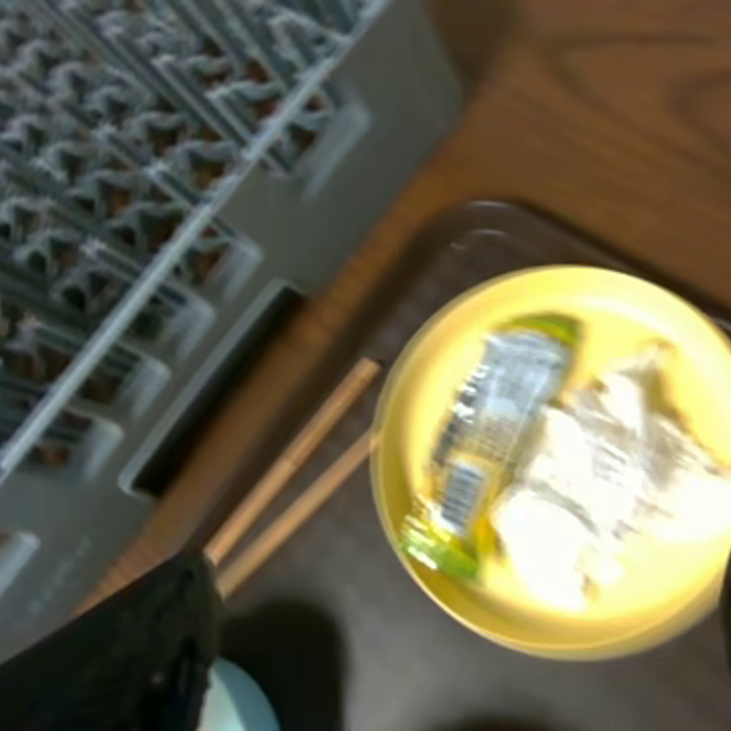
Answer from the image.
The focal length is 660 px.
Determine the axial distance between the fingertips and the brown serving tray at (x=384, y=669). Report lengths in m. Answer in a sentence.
In the gripper's forward direction, the gap from the tips to the brown serving tray at (x=384, y=669) measures 0.16 m.
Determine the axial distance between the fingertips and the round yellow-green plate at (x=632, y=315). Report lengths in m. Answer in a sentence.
In the gripper's forward direction, the gap from the tips to the round yellow-green plate at (x=632, y=315) measures 0.24 m.
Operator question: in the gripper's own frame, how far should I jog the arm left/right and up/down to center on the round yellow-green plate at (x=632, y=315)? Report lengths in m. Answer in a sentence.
To center the round yellow-green plate at (x=632, y=315) on the tool axis, the gripper moves 0.09 m to the right and 0.04 m down.
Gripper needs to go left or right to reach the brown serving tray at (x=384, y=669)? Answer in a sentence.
The brown serving tray at (x=384, y=669) lies to the gripper's left.
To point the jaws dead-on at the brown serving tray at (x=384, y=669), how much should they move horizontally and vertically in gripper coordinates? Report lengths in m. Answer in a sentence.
The sideways and vertical offset from the gripper's axis to the brown serving tray at (x=384, y=669) is 0.04 m to the left and 0.20 m down.
